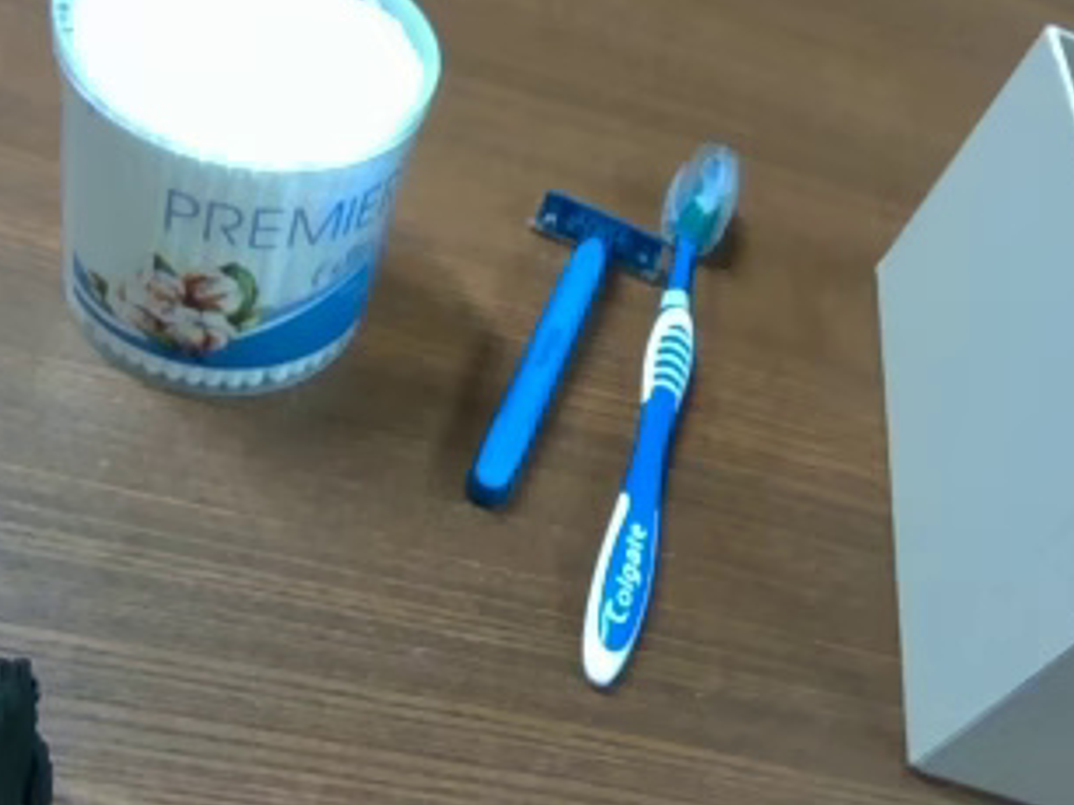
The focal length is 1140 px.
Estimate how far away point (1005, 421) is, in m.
0.28
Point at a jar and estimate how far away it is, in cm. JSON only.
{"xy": [246, 159], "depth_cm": 22.2}
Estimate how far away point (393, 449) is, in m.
0.28
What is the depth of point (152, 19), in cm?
23.5
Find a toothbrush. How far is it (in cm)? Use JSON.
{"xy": [645, 474], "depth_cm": 28.8}
